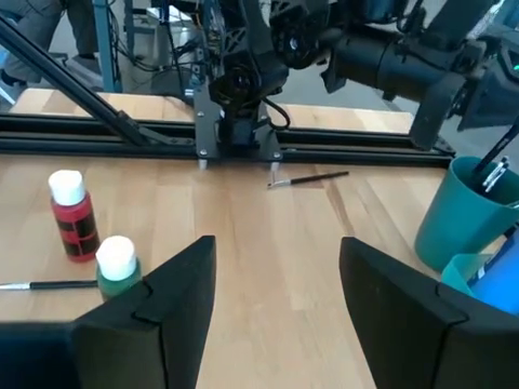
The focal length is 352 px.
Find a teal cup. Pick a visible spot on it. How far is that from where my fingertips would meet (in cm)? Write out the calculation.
Where the fingertips would meet: at (283, 252), depth: about 10.9 cm
Teal cup: at (456, 220), depth: about 36.7 cm
Forward = object depth - fingertip depth = 36.7 - 10.9 = 25.8 cm
Right of the fingertips: about 20.9 cm
Down from the fingertips: about 1.2 cm
Total distance = sqrt(forward^2 + right^2 + down^2) = sqrt(25.8^2 + 20.9^2 + 1.2^2) = 33.2 cm
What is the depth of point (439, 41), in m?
0.29
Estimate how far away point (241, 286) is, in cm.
36.6
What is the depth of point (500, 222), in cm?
34.4
